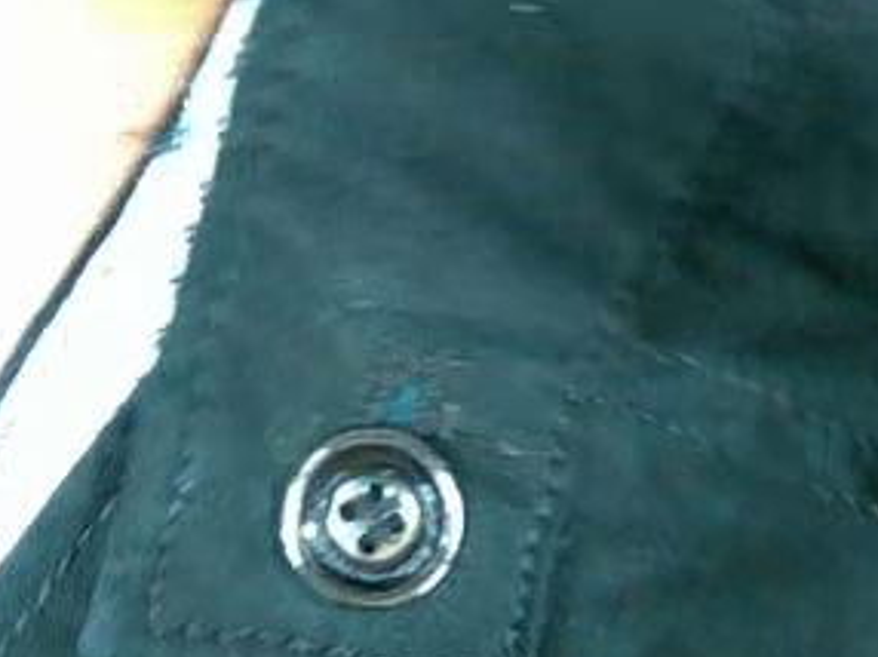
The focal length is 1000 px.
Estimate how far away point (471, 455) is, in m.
0.098
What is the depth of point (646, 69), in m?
0.106
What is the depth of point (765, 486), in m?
0.110
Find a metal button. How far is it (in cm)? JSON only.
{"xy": [372, 511], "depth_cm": 9.5}
